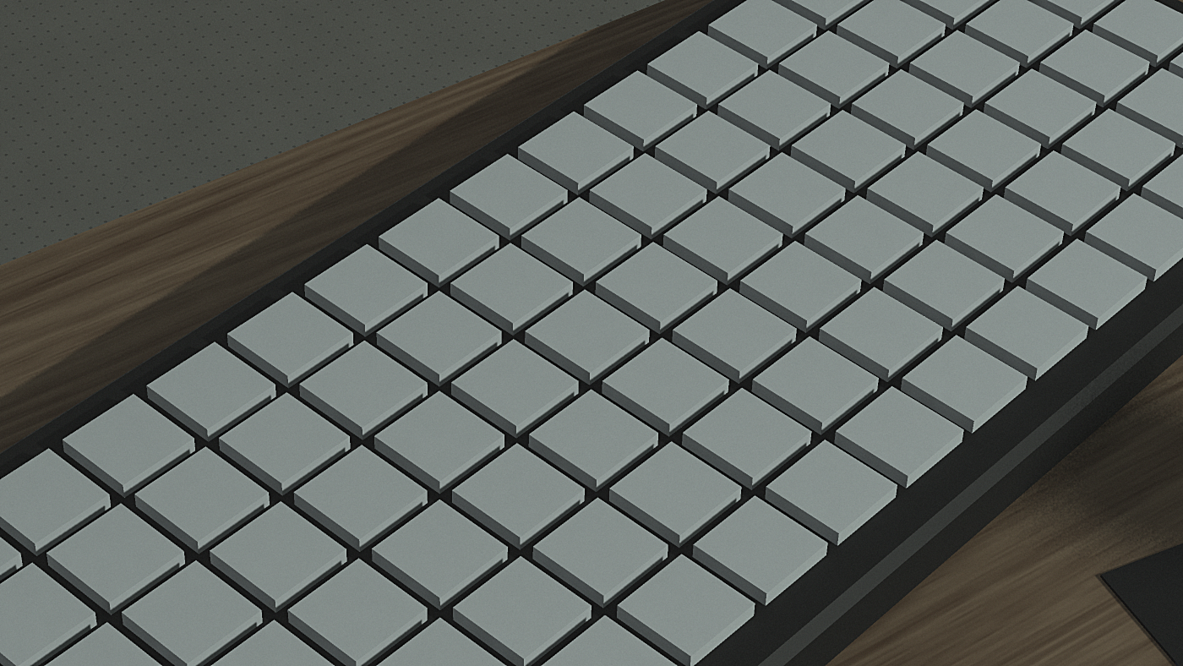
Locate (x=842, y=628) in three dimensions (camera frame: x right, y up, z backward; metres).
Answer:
(0.042, -0.049, -0.466)

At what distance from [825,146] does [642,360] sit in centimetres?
7.3

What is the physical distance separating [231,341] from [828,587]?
0.389 ft

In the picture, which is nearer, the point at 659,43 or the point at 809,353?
the point at 809,353

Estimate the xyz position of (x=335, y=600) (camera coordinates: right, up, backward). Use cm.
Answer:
(-4.2, -4.4, -45.6)

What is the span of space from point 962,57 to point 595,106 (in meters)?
0.078

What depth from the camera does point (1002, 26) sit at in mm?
580

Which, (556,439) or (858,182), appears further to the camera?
(858,182)

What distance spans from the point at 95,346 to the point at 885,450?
0.151 metres

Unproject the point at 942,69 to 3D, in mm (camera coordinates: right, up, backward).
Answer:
(72, 54, -568)

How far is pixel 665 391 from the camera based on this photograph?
0.495m

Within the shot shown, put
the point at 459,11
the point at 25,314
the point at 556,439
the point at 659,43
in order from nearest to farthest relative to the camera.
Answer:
the point at 556,439 → the point at 25,314 → the point at 659,43 → the point at 459,11

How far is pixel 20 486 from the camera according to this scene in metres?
0.473

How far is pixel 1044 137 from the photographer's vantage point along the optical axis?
0.553 metres

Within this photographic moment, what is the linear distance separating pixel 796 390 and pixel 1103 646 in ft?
0.228

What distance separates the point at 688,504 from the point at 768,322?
5.0 cm

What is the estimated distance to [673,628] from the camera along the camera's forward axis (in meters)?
0.453

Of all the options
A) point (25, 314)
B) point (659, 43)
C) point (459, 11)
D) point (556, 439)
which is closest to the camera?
point (556, 439)

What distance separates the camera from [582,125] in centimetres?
55.1

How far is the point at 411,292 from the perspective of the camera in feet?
1.682

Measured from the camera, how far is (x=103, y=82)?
1735 millimetres

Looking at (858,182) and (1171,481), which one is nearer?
(1171,481)

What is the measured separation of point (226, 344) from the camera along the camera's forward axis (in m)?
0.505
